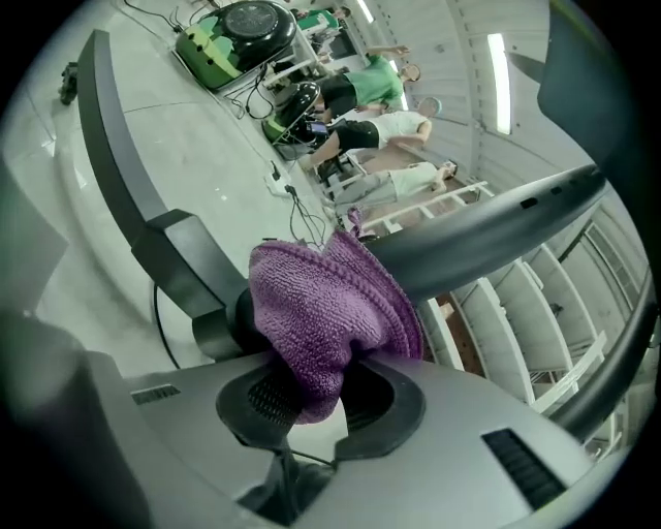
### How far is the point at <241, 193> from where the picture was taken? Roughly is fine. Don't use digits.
Forty centimetres

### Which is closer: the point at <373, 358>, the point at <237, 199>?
The point at <373, 358>

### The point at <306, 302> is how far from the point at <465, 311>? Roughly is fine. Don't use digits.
One hundred ninety centimetres

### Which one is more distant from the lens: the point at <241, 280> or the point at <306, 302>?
The point at <241, 280>

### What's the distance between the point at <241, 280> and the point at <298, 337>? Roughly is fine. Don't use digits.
Nine centimetres

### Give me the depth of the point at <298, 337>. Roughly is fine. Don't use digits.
Seven centimetres

